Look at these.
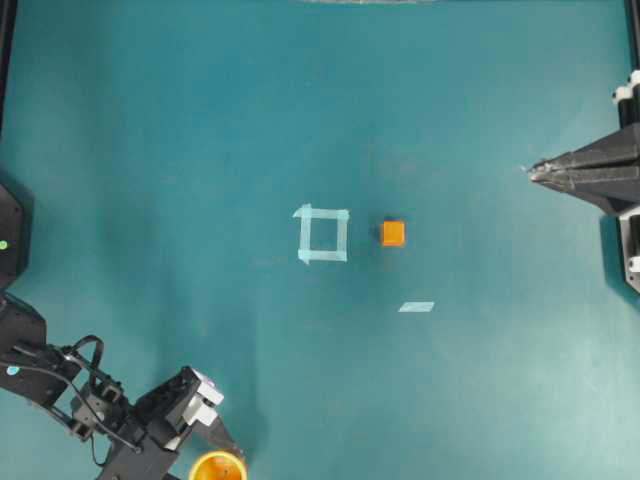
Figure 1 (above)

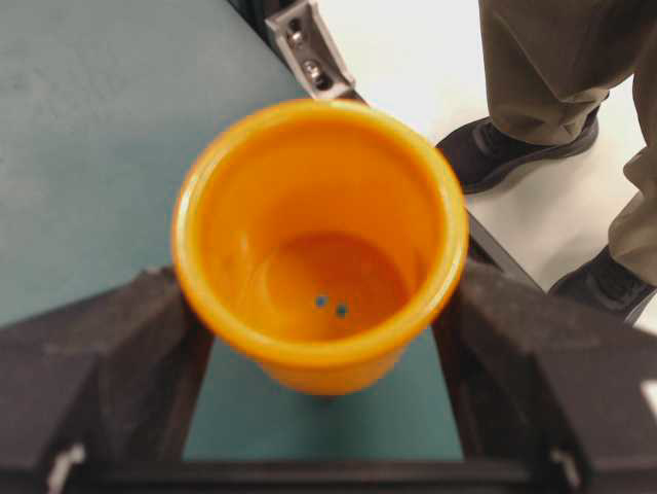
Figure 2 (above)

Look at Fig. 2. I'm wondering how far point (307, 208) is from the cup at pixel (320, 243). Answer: ~0.011 meters
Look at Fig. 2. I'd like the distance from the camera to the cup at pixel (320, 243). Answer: ~0.166 meters
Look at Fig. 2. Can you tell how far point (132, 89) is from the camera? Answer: ~0.242 meters
